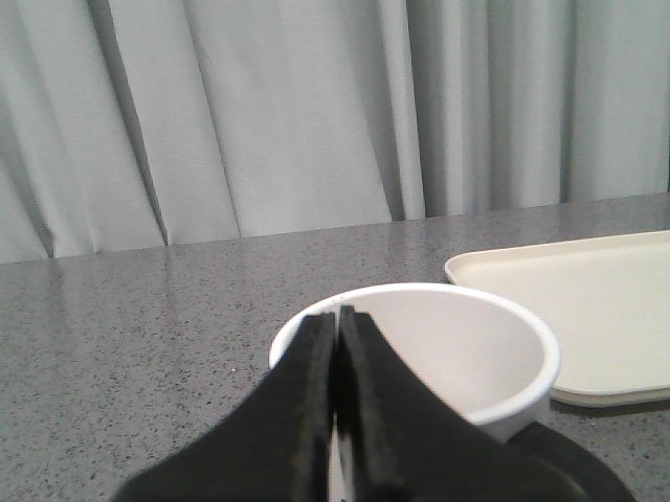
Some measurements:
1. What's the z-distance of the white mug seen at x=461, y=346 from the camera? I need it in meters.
~0.206 meters
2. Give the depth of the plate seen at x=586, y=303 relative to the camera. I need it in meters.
~0.373 meters
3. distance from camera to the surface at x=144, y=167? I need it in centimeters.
~61.6 centimeters
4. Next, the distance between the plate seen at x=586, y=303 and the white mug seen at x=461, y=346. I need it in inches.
~8.4 inches
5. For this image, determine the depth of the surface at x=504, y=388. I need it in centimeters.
~18.6 centimeters
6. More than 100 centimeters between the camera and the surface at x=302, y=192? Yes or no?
no
